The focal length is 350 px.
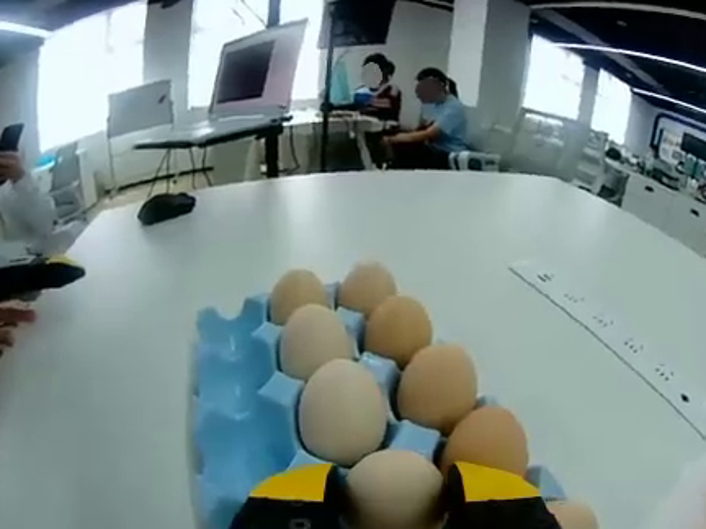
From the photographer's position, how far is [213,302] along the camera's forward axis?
0.953 feet

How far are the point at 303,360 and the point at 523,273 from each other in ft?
0.922

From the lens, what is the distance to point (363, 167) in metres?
2.260

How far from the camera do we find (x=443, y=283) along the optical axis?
32.3 centimetres

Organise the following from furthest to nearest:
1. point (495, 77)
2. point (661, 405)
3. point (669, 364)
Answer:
point (495, 77) > point (669, 364) > point (661, 405)

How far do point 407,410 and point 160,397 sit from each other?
16.4 centimetres

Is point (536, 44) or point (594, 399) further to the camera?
point (536, 44)

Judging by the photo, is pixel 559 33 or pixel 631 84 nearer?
pixel 559 33

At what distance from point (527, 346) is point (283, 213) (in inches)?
14.44

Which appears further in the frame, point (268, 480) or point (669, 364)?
point (669, 364)

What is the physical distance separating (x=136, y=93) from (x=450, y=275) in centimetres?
455.7

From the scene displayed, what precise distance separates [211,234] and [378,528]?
40.9cm

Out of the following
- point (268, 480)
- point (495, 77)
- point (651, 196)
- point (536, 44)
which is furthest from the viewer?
point (536, 44)

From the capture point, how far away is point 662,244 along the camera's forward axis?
1.638 ft

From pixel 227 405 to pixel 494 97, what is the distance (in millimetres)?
4504

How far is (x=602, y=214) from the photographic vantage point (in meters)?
0.601

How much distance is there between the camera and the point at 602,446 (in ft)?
0.495

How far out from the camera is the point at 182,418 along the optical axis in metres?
0.181

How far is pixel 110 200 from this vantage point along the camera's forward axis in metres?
3.570

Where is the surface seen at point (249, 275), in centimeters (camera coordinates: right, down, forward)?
(-10.3, 0.9, 33.2)

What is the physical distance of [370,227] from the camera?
0.440 meters

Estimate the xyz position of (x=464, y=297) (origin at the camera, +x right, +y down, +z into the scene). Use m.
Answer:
(0.101, 0.030, 0.301)

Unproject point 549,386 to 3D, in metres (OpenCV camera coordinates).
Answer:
(0.137, 0.083, 0.202)
